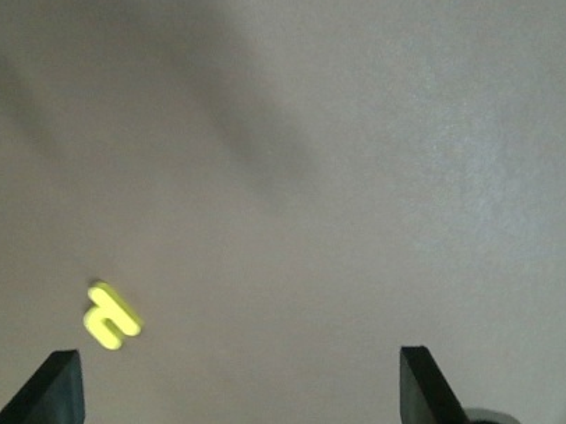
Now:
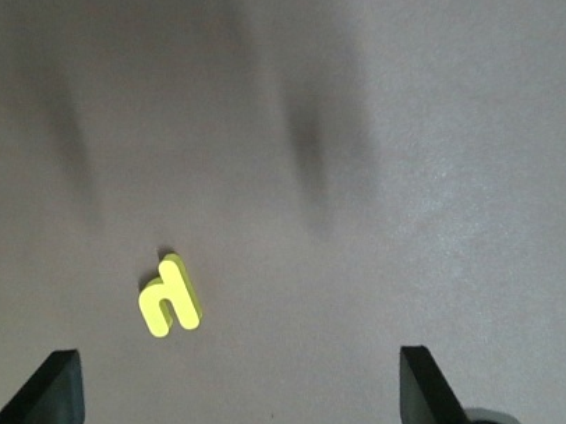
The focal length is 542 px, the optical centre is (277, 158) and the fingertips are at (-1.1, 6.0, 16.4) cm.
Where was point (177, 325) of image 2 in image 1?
[123, 336]
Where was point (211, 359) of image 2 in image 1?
[160, 368]
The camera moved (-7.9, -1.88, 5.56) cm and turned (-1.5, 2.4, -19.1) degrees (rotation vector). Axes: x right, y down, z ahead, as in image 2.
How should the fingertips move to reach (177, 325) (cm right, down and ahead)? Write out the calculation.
Match in image 1: (123, 336)
Lens distortion: small
Without the rotation = (123, 336) rotated by (1.5, -2.4, 19.1) degrees = (52, 259)
Shift in x = 52 - 177 = -125 px
Pixels from centre = 52 - 277 = -225 px
Depth = (focal length * move right - pixels from centre * move ahead) / shift = (542 * (-7.9) - (-225) * 5.56) / (-125) = (-4281.8 - (-1251)) / (-125) = -3030.8 / (-125) = 24.2 cm
Right of the camera = (x - centre x) * depth / focal length = (177 - 277) * 24.2 / 542 = -4.5 cm
Down from the camera = (y - centre y) * depth / focal length = (325 - 158) * 24.2 / 542 = 7.5 cm
From the fingertips = (right, down, depth) - fingertips = (-4.5, 7.5, 24.2) - (-1.1, 6.0, 16.4) = (-3.4, 1.5, 7.8) cm
Between the fingers? no
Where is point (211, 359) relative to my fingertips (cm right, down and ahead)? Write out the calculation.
Match in image 1: (160, 368)
Lens distortion: small
Without the rotation = (160, 368) rotated by (1.5, -2.4, 19.1) degrees = (77, 301)
Shift in x = 77 - 211 = -134 px
Pixels from centre = 77 - 277 = -200 px
Depth = (focal length * move right - pixels from centre * move ahead) / shift = (542 * (-7.9) - (-200) * 5.56) / (-134) = (-4281.8 - (-1112)) / (-134) = -3169.8 / (-134) = 23.7 cm
Right of the camera = (x - centre x) * depth / focal length = (211 - 277) * 23.7 / 542 = -2.9 cm
Down from the camera = (y - centre y) * depth / focal length = (359 - 158) * 23.7 / 542 = 8.8 cm
From the fingertips = (right, down, depth) - fingertips = (-2.9, 8.8, 23.7) - (-1.1, 6.0, 16.4) = (-1.8, 2.8, 7.3) cm
Between the fingers? no
